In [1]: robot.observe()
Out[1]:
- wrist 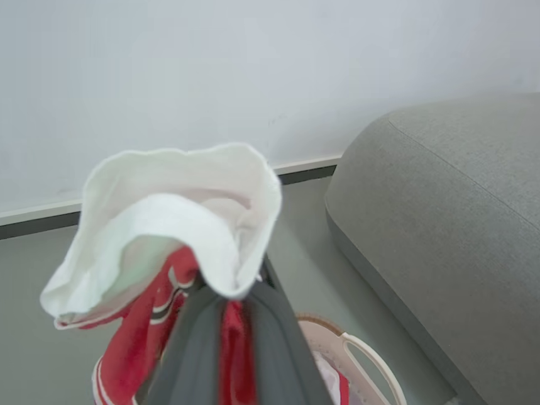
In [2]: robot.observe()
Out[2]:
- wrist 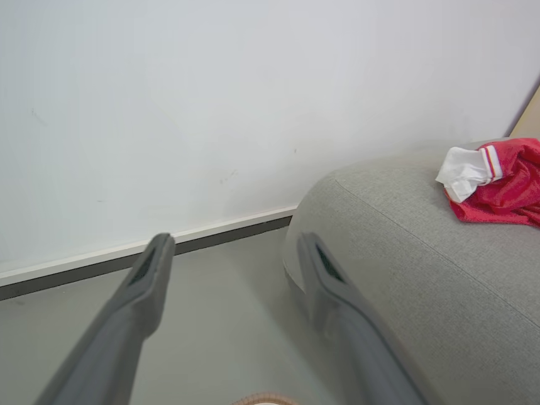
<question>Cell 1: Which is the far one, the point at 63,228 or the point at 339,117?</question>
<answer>Measured from the camera, the farther of the point at 63,228 and the point at 339,117 is the point at 339,117.</answer>
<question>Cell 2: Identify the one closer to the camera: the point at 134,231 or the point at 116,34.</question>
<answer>Of the point at 134,231 and the point at 116,34, the one in front from the camera's view is the point at 116,34.</answer>
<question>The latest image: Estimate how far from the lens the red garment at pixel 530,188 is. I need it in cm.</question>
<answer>The red garment at pixel 530,188 has a depth from the camera of 44.2 cm.</answer>
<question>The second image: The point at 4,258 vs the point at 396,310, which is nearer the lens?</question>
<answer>In the depth comparison of the point at 4,258 and the point at 396,310, the closer one is the point at 396,310.</answer>
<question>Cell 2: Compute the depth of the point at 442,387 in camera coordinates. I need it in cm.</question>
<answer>The distance between the lens and the point at 442,387 is 40.5 cm.</answer>
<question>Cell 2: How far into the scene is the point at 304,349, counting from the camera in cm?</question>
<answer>Along the camera's viewing axis, the point at 304,349 is 62.2 cm out.</answer>
